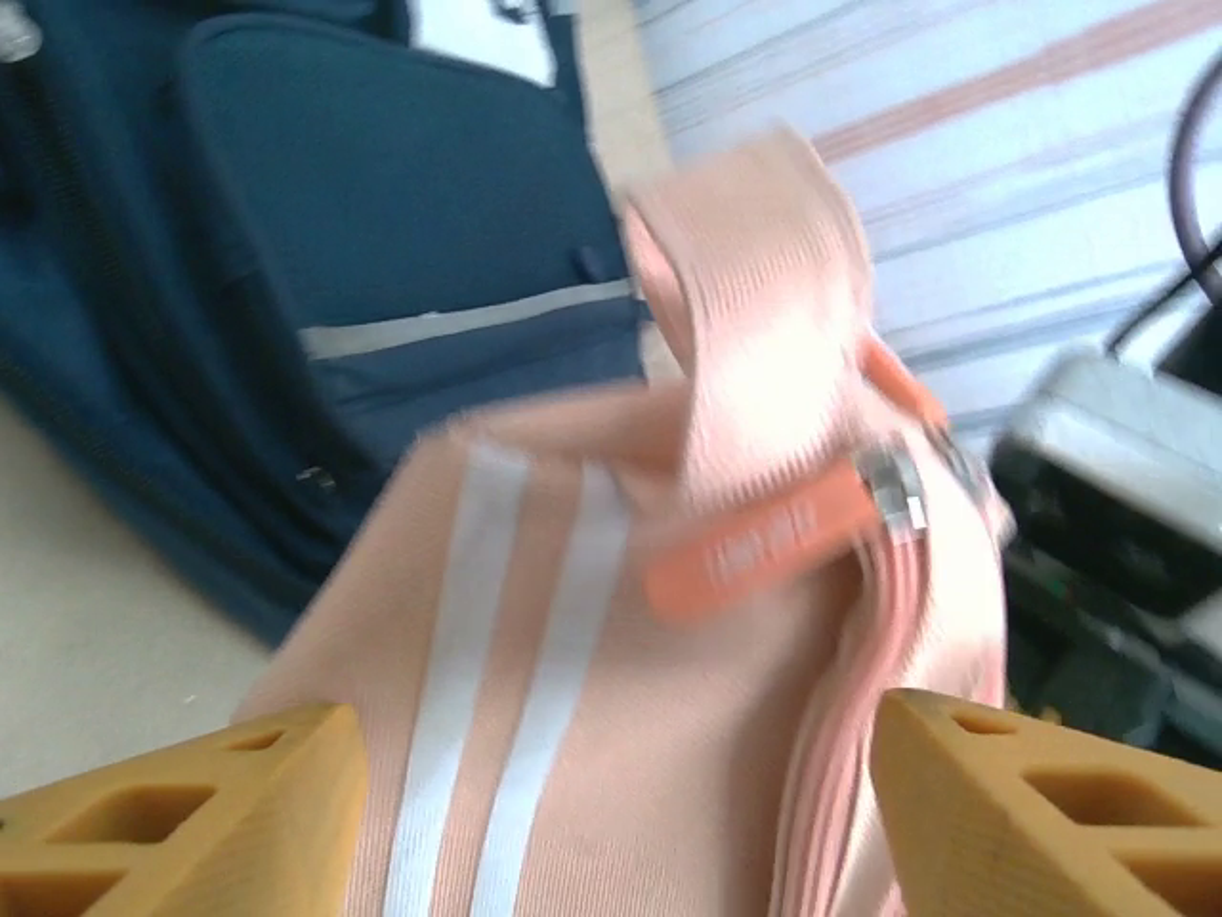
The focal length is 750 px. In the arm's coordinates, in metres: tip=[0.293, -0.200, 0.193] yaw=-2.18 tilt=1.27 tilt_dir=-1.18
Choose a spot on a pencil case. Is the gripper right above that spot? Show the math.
Pencil case: at (631, 709)
Going straight down, the gripper lands at: (520, 743)
Offset right in the image ~ 0.010 m
Offset up in the image ~ 0.005 m
Image right, in the arm's axes = (cos(yaw), sin(yaw)) = (cos(-2.18), sin(-2.18)) = (-0.572, -0.820)
Image up, in the arm's axes = (-sin(yaw), cos(yaw)) = (0.820, -0.572)
Move = offset right * image right + offset up * image up = 0.010 * (-0.572, -0.820) + 0.005 * (0.820, -0.572) = (-0.002, -0.011) m
New position = tip + move = (0.293, -0.200) + (-0.002, -0.011) = (0.291, -0.211) m
Length of the move = sqrt((-0.002)**2 + (-0.011)**2) = 0.011 m
Lined up (within 0.02 m)? 0.011 < 0.02, so yes
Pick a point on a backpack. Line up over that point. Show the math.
Backpack: at (365, 230)
Going straight down, the gripper lands at: (520, 743)
Offset right in the image ~ 0.030 m, ignoring height (the point only appears left of the landing spot because of the viewpoint)
Offset up in the image ~ 0.166 m
Image right, in the arm's axes = (cos(yaw), sin(yaw)) = (cos(-2.18), sin(-2.18)) = (-0.572, -0.820)
Image up, in the arm's axes = (-sin(yaw), cos(yaw)) = (0.820, -0.572)
Move = offset right * image right + offset up * image up = 0.030 * (-0.572, -0.820) + 0.166 * (0.820, -0.572) = (0.119, -0.120) m
New position = tip + move = (0.293, -0.200) + (0.119, -0.120) = (0.412, -0.320) m
Length of the move = sqrt(0.119**2 + (-0.120)**2) = 0.169 m
Already lined up (within 0.02 m)? 0.169 >= 0.02, so no
